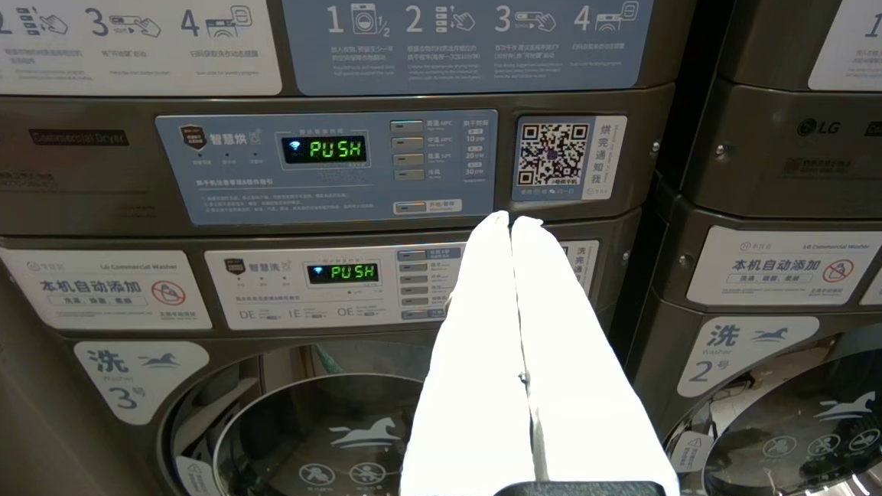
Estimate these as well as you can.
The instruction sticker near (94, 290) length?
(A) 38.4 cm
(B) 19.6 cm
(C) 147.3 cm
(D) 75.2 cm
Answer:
B
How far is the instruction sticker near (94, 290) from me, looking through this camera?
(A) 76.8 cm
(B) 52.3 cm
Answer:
B
